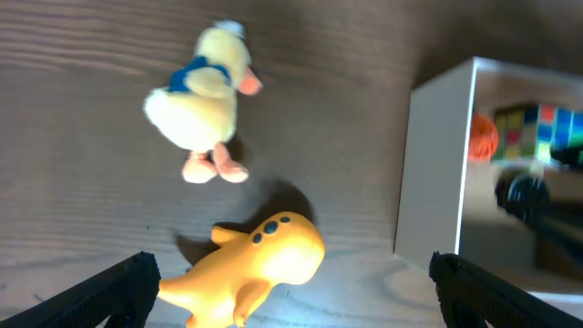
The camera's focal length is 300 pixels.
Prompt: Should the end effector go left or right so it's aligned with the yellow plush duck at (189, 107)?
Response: Left, no doubt.

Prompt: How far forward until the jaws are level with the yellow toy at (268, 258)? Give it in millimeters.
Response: 120 millimeters from the fingertips.

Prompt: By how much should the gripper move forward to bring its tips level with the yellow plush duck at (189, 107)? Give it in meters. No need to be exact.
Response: It's 0.17 meters.

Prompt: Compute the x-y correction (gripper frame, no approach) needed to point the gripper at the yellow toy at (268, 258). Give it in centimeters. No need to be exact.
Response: Shift 2 centimeters to the left and 11 centimeters down.

